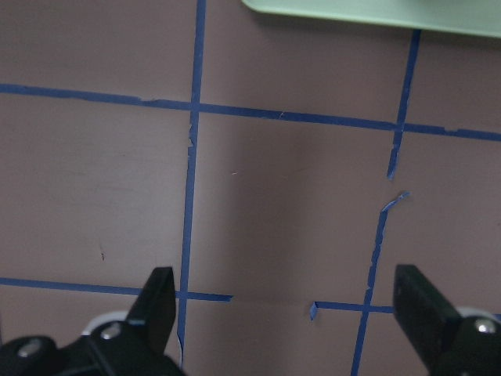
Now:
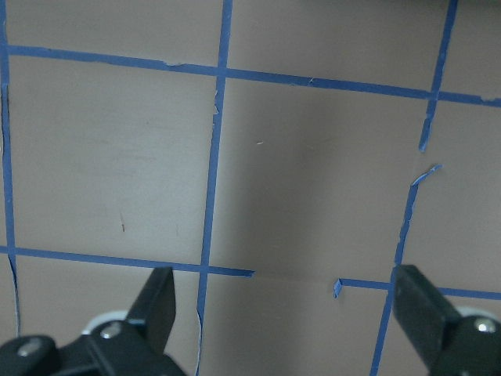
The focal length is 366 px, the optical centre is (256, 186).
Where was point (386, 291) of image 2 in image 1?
[360, 313]
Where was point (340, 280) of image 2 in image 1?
[316, 303]
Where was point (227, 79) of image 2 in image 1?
[200, 113]
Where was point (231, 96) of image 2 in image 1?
[205, 130]
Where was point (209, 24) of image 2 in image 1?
[182, 62]
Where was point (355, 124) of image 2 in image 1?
[325, 154]
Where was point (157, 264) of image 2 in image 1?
[136, 291]
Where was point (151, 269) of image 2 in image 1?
[130, 296]
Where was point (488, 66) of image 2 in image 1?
[450, 99]
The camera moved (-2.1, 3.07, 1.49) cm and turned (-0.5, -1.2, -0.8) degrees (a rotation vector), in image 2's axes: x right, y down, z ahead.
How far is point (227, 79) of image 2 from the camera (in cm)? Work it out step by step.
Same point in image 1: (200, 113)
Lens distortion: small
Without the rotation = (200, 113) rotated by (0.5, 1.2, 0.8) degrees = (209, 109)
Shift in y = 109 - 79 = 30 px
Pixels from centre = 109 - 186 = -77 px
Depth = (focal length · move down - pixels from centre · move ahead) / shift = (366 · 3.07 - (-77) · 1.49) / 30 = (1123.62 - (-114.73)) / 30 = 1238.35 / 30 = 41.3 cm
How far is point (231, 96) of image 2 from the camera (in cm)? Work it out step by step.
Same point in image 1: (205, 130)
Lens distortion: small
Without the rotation = (205, 130) rotated by (0.5, 1.2, 0.8) degrees = (214, 126)
Shift in y = 126 - 96 = 30 px
Pixels from centre = 126 - 186 = -60 px
Depth = (focal length · move down - pixels from centre · move ahead) / shift = (366 · 3.07 - (-60) · 1.49) / 30 = (1123.62 - (-89.4)) / 30 = 1213.02 / 30 = 40.4 cm
